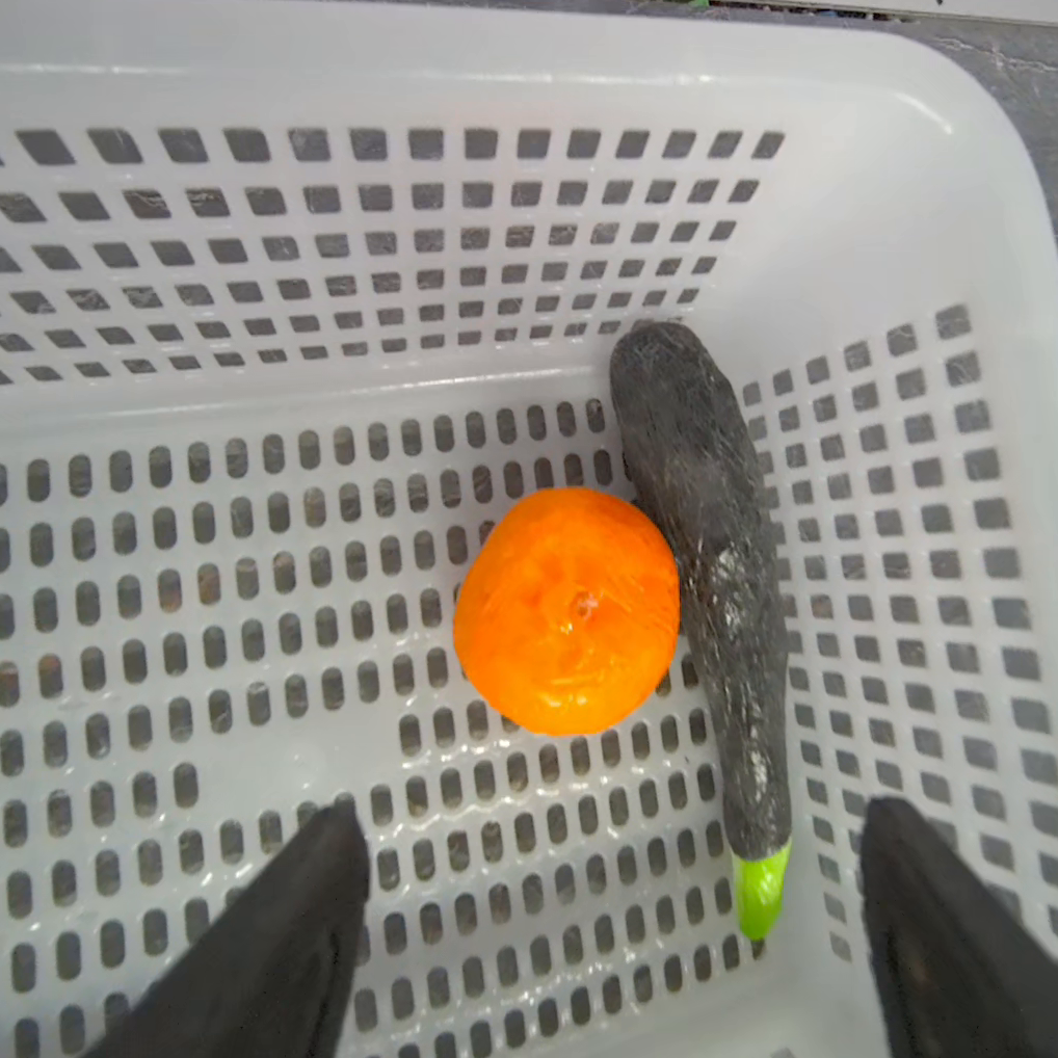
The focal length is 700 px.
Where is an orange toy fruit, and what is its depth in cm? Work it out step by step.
Location: (569, 611)
Edge pixels: (478, 556), (668, 672)
Size in pixels = sqrt((668 - 478)**2 + (672 - 556)**2) = 223 px
Real size ~ 5.6 cm
Distance = focal length * real size / size in pixels = 700 * 5.6 / 223 = 17.6 cm
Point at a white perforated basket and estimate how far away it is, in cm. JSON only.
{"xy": [345, 61], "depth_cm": 11.7}
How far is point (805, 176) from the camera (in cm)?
16.1
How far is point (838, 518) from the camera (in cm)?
18.4
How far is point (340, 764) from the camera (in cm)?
19.2
